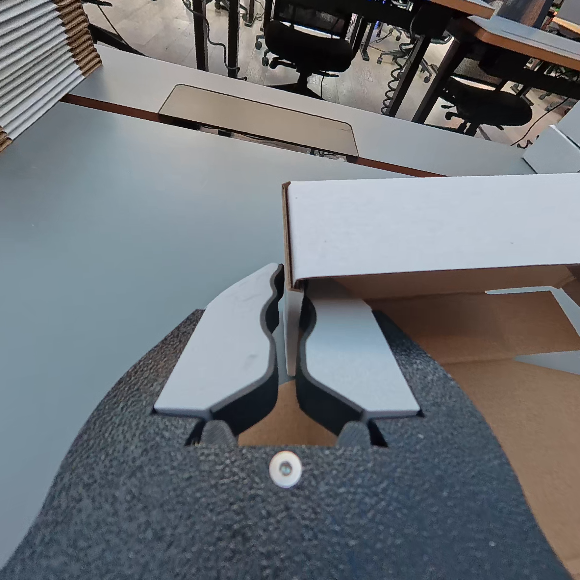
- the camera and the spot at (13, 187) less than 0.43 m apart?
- yes
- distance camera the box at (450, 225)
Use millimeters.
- approx. 91 mm
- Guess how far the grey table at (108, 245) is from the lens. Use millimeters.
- approx. 198 mm
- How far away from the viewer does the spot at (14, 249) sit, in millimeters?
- approx. 180 mm
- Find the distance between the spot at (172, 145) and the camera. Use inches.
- approx. 11.2 in
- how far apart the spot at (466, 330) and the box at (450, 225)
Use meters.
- approx. 0.125 m
